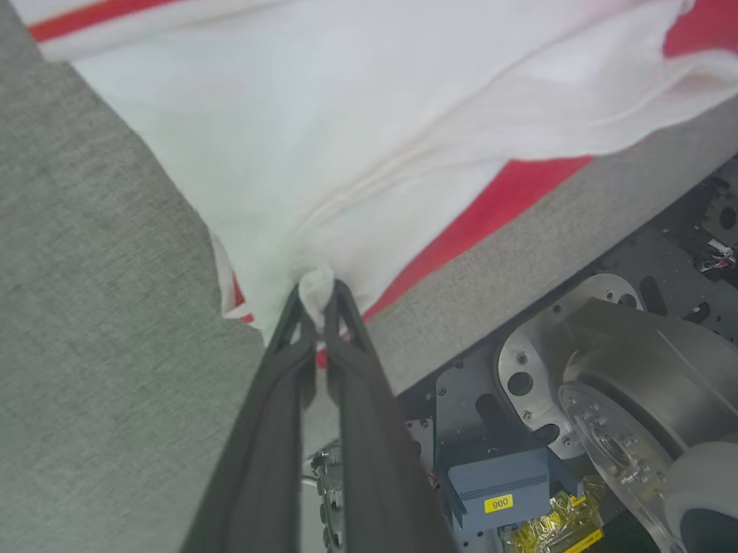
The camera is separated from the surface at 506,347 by 16.0 inches.
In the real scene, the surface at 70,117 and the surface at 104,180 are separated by 0.8 inches, point to point.
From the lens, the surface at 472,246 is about 6.0 inches away.
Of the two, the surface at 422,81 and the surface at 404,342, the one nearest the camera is the surface at 422,81.
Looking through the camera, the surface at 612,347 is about 13.6 inches away.
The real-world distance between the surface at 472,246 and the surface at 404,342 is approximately 1.9 inches.
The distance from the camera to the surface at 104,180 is 4.3 inches.
